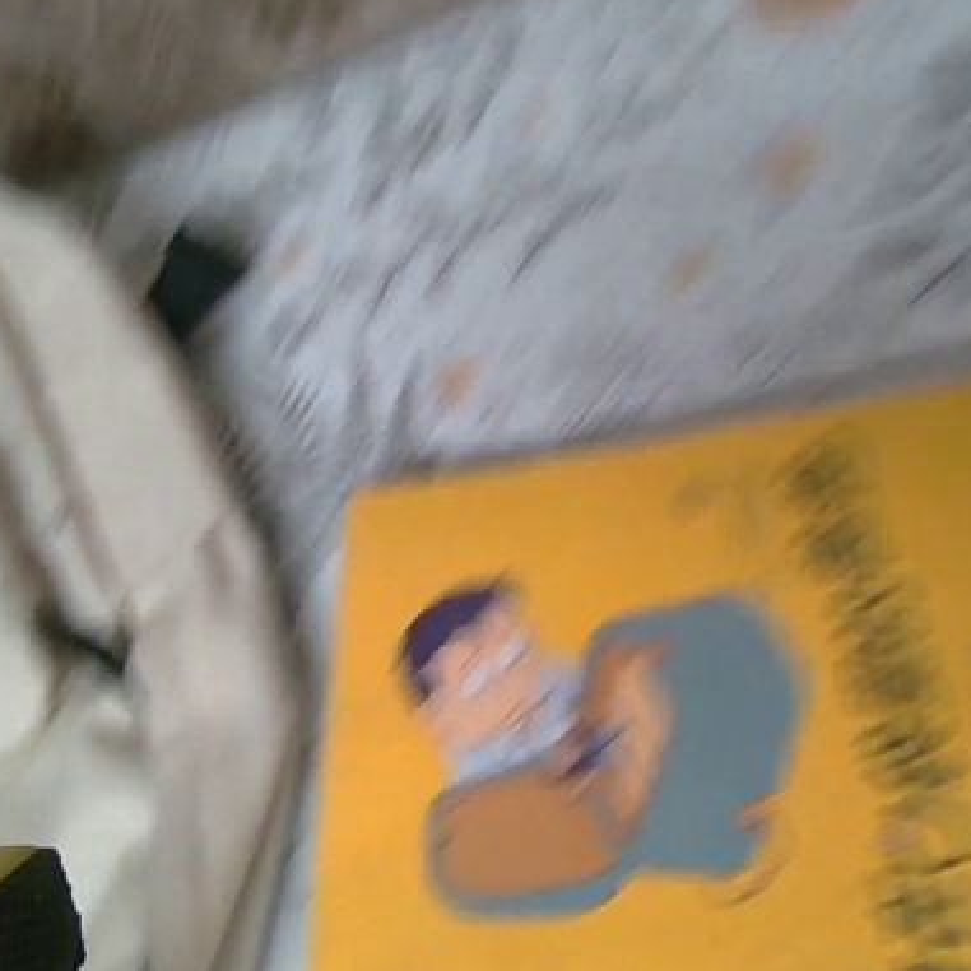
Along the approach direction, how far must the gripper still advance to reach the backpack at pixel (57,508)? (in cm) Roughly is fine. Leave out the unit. 22
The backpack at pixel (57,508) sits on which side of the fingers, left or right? left
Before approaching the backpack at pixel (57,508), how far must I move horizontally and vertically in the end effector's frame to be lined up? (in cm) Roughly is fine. left by 16 / down by 6
